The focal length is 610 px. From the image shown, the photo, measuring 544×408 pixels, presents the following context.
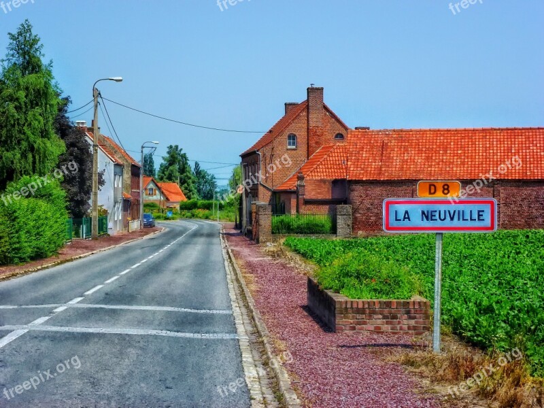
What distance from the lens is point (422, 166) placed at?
39.2m

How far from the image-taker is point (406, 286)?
10.1m

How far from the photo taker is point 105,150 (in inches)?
2226

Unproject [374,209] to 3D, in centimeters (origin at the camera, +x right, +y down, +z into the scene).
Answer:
(638, 36, 3806)

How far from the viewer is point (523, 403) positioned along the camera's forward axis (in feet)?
18.8

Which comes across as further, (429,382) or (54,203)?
(54,203)

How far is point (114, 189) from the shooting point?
57469mm

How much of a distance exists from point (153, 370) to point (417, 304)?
424 centimetres

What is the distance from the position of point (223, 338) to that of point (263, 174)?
45906mm

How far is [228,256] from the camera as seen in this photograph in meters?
30.3

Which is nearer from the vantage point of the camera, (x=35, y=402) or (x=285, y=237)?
(x=35, y=402)

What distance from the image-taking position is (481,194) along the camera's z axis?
123 ft

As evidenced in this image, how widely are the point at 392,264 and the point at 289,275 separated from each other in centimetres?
881

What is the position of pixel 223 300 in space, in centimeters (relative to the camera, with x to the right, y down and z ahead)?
(-114, 227, 1431)

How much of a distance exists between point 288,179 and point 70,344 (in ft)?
140

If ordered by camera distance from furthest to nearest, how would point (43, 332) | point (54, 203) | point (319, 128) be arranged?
point (319, 128)
point (54, 203)
point (43, 332)

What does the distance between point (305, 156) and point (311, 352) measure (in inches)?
1850

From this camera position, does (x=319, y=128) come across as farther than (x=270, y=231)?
Yes

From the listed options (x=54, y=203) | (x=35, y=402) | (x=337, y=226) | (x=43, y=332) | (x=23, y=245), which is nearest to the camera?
(x=35, y=402)

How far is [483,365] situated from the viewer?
6.84 metres

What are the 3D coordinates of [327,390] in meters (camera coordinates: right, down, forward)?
(0.60, 2.02, 6.59)

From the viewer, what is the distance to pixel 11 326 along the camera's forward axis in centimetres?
1016

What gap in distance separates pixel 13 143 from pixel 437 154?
85.5 feet
